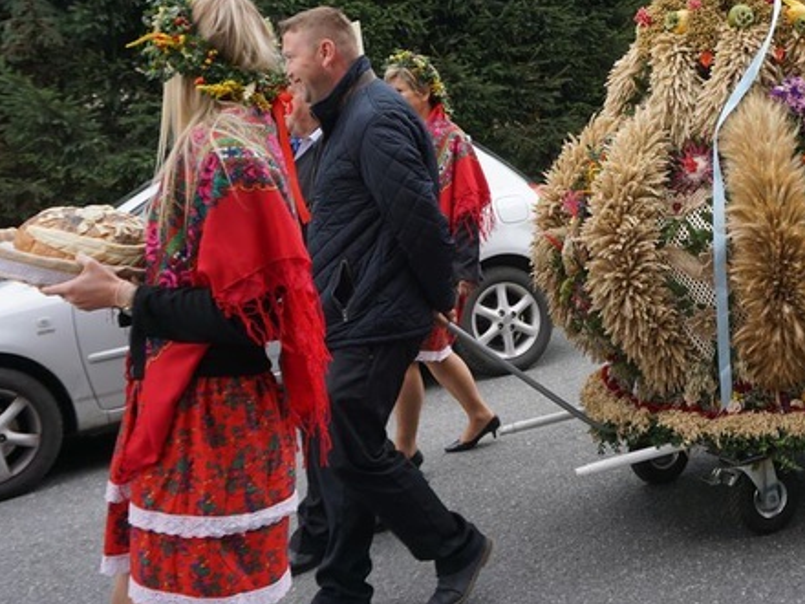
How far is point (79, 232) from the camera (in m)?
2.408
